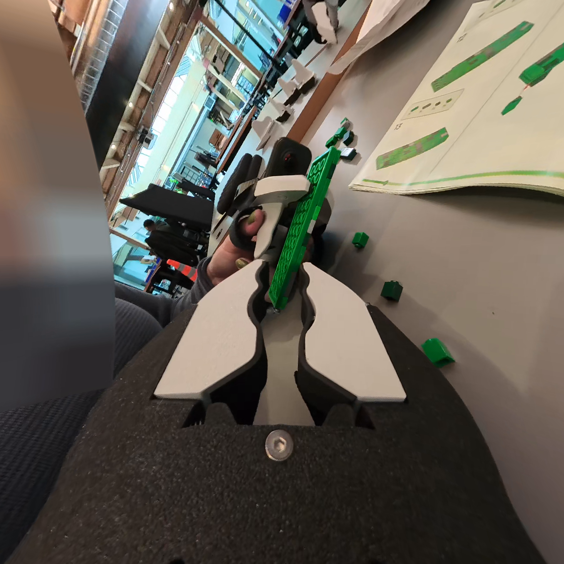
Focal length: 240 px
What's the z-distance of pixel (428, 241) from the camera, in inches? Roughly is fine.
Approximately 6in

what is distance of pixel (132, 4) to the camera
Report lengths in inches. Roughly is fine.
Approximately 130in

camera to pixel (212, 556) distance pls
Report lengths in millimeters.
Approximately 37mm

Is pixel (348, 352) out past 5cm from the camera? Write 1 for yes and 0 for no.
1

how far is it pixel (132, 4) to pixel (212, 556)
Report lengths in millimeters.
Approximately 5504mm

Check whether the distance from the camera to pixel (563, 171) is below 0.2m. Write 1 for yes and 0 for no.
1

